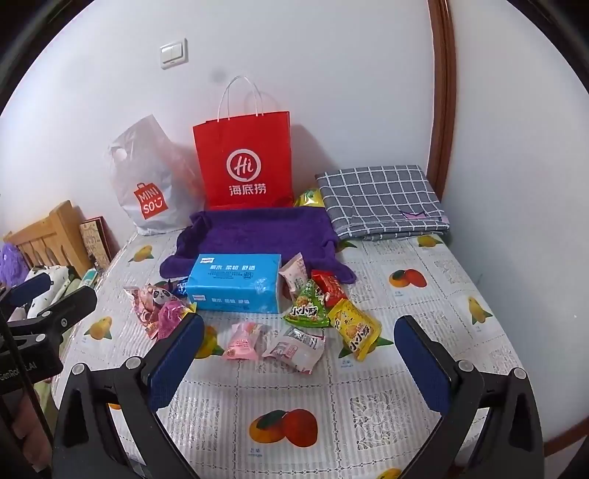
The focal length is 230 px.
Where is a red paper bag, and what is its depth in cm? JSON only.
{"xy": [244, 153], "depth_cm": 48.5}
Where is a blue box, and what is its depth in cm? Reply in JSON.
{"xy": [240, 283], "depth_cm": 33.6}
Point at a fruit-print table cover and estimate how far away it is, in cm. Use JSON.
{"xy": [240, 419], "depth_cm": 21.9}
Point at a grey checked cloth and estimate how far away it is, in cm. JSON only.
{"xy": [373, 203], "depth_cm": 56.3}
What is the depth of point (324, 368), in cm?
27.9
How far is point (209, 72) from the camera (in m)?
0.424
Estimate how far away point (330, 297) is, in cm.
35.0
